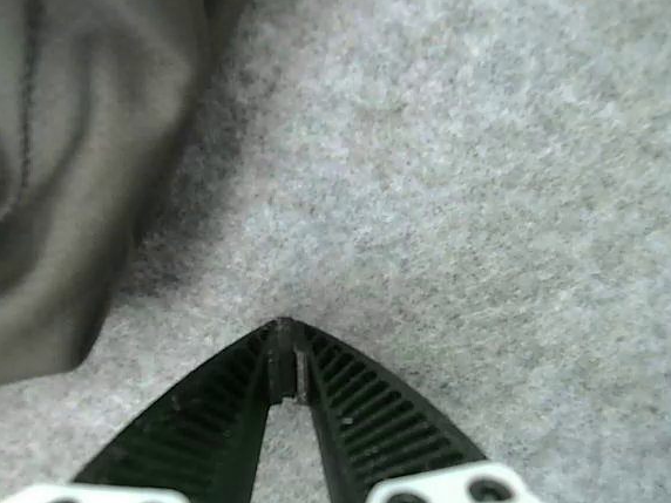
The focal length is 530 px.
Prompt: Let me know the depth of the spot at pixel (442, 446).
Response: Close to 86 millimeters.

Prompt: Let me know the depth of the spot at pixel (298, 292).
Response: Close to 119 millimeters.

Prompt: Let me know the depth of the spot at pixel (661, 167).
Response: Close to 115 millimeters.

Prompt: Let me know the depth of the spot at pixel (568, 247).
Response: Close to 119 millimeters.

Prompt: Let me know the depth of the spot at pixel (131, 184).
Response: Close to 83 millimeters.

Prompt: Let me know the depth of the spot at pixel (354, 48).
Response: Close to 105 millimeters.

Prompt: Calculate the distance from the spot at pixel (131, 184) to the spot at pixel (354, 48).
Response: Straight line: 51 millimeters.

